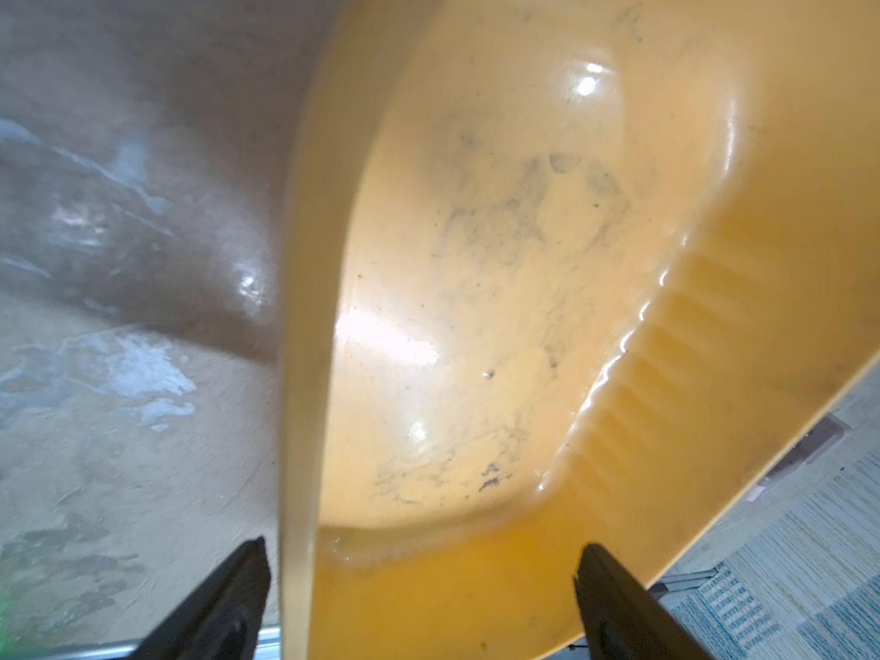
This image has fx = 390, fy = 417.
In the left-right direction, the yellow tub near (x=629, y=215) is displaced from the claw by 2.6 in right.
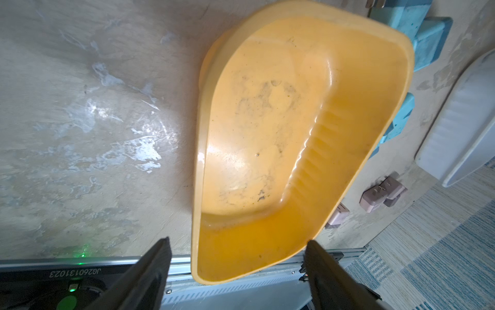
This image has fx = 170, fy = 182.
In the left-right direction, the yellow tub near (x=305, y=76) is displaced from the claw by 2.4 in right.
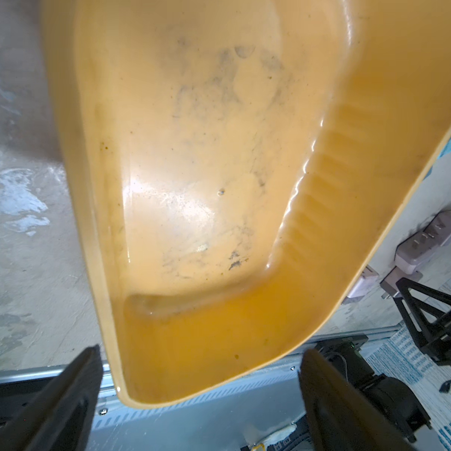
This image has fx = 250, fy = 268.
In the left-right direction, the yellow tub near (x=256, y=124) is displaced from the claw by 1.1 in right.
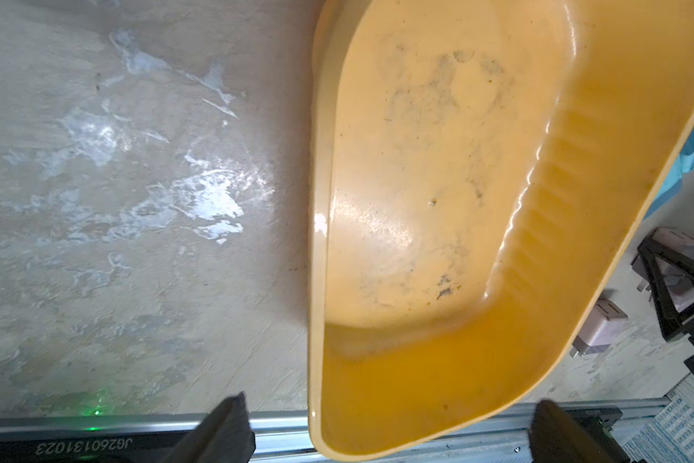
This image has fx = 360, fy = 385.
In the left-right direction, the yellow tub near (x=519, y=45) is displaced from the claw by 2.3 in right.
